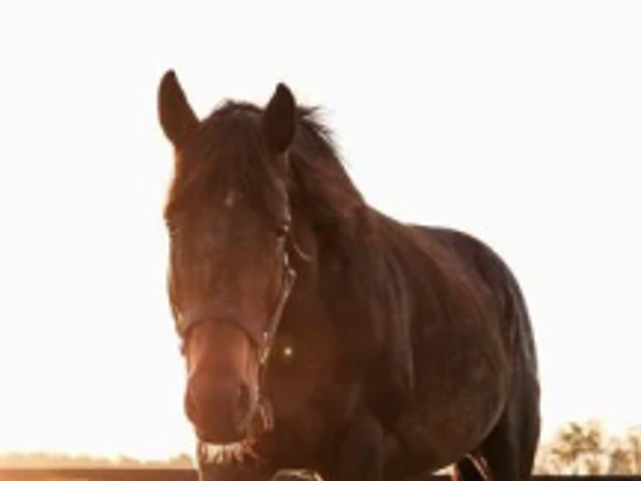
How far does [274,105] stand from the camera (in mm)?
4507

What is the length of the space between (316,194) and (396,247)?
112 centimetres

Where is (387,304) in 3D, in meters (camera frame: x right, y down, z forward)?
(0.30, 0.29, 5.37)

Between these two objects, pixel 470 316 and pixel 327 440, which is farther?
pixel 470 316

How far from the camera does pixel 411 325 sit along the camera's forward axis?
5798 mm

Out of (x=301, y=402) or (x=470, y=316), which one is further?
(x=470, y=316)

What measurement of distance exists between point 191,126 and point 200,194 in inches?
14.9

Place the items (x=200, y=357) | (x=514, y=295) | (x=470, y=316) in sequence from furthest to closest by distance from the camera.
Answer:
(x=514, y=295), (x=470, y=316), (x=200, y=357)

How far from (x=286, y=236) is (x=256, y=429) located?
75 centimetres

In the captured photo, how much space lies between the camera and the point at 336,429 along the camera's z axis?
16.5 feet

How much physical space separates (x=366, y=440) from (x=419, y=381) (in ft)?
2.31

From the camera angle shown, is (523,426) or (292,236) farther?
(523,426)

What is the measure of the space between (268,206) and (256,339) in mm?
520

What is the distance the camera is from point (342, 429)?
5043 millimetres

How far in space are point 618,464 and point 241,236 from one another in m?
61.0

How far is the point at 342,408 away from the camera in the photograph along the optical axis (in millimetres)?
5003

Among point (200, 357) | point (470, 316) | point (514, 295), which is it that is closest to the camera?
point (200, 357)

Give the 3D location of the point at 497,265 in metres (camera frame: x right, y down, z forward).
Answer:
(1.14, 0.17, 7.84)

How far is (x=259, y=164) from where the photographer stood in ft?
14.5

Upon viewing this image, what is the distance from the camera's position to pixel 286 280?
15.1 ft

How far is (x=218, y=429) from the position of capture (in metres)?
3.83

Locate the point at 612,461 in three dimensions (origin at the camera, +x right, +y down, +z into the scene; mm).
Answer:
(15170, 11472, 62219)

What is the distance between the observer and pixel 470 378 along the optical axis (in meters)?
6.08
